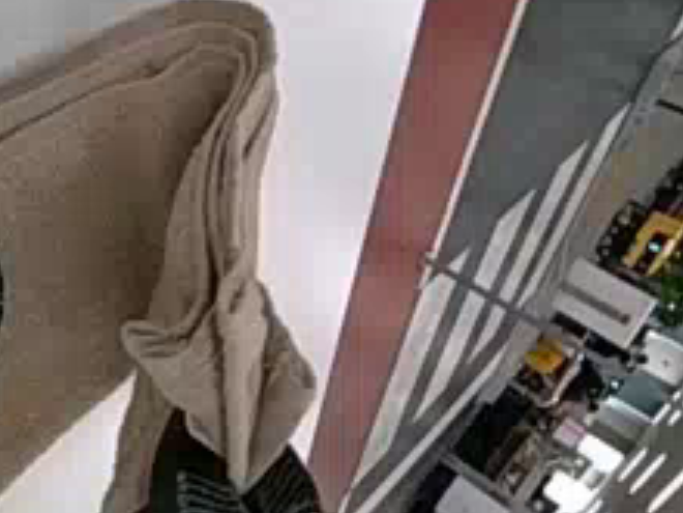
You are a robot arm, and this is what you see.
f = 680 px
| depth reading for the layered towel at (82, 194) | 25.3cm |
| depth to the spot at pixel (10, 119) | 22.5cm |
| Distance (the spot at pixel (321, 222), the layered towel at (82, 194)) | 26.3cm |
| depth margin the spot at pixel (501, 455) over the spot at pixel (197, 455) | 852.9cm |
| 3D distance between the spot at pixel (501, 455) and the spot at pixel (603, 141) | 436.7cm |
| camera depth of the spot at pixel (128, 160) | 26.1cm |
| the spot at pixel (128, 160) ↔ the spot at pixel (10, 119) distance | 4.9cm |
| nearer of the spot at pixel (321, 222) and the spot at pixel (386, 296) | The spot at pixel (321, 222) |
